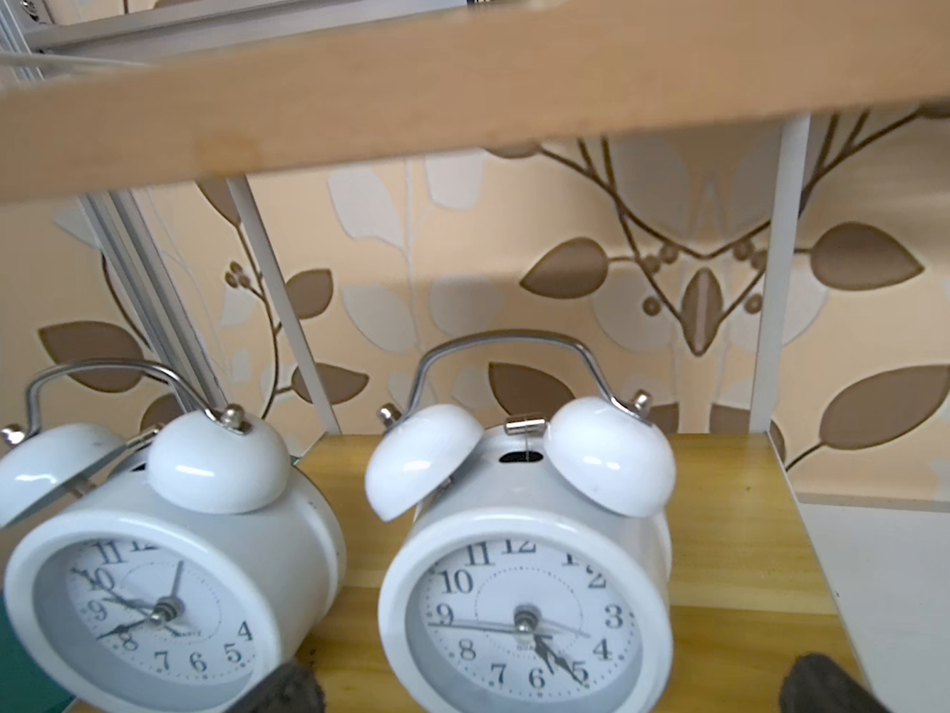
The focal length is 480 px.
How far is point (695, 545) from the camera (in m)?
0.22
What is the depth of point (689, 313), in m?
0.44
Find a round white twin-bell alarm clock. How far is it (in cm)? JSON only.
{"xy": [168, 590], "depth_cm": 15.1}
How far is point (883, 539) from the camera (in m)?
0.42
